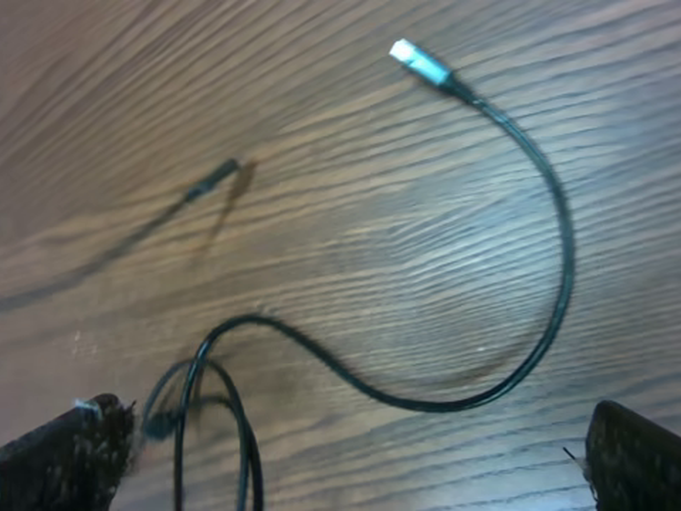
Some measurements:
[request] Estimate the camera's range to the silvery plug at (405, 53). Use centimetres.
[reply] 23 centimetres
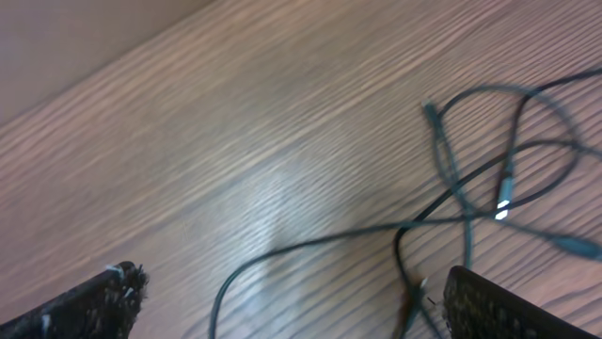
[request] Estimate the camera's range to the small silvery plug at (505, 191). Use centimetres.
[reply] 25 centimetres
